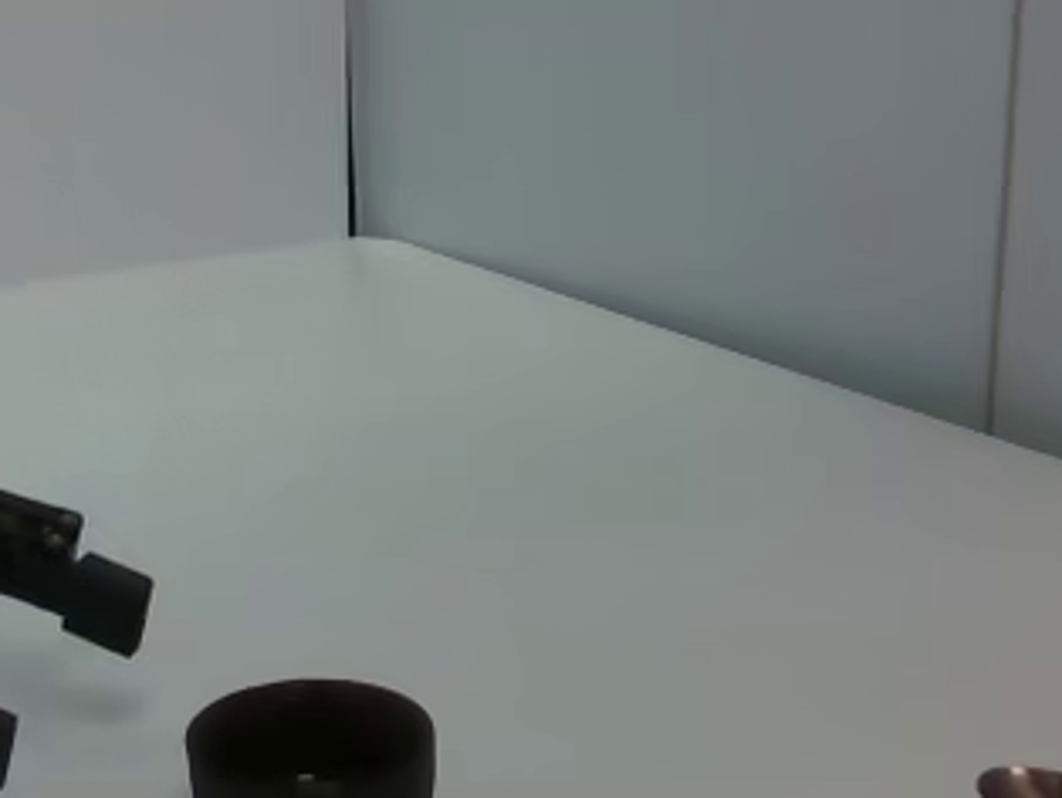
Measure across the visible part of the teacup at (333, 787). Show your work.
True span ≈ 4.8 cm
Endpoints: (191, 787), (431, 787)
Span in the image = 431 - 191 = 240 px
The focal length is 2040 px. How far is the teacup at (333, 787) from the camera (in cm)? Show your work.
Distance = focal length · true span / span in the image = 2040 · 4.8 / 240 = 40.8 cm
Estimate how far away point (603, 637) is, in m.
0.529
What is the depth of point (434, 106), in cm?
91.6
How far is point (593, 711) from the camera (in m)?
0.488
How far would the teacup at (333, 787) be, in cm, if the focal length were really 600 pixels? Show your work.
Distance = focal length · true span / span in the image = 600 · 4.8 / 240 = 12.0 cm
